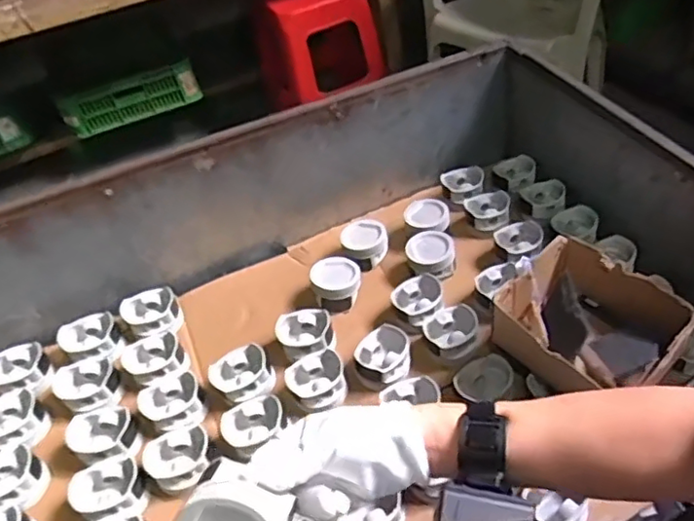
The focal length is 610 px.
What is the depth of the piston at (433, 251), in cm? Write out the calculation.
Edge pixels: (404, 254), (455, 254)
Physical size: about 8.2 cm
Size in pixels = 455 - 404 = 51 px
Distance from the camera = focal length * physical size / size in pixels = 610 * 8.2 / 51 = 98.1 cm
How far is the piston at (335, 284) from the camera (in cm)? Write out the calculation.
Edge pixels: (335, 256), (335, 312)
Physical size: about 8.8 cm
Size in pixels = 312 - 256 = 56 px
Distance from the camera = focal length * physical size / size in pixels = 610 * 8.8 / 56 = 95.9 cm
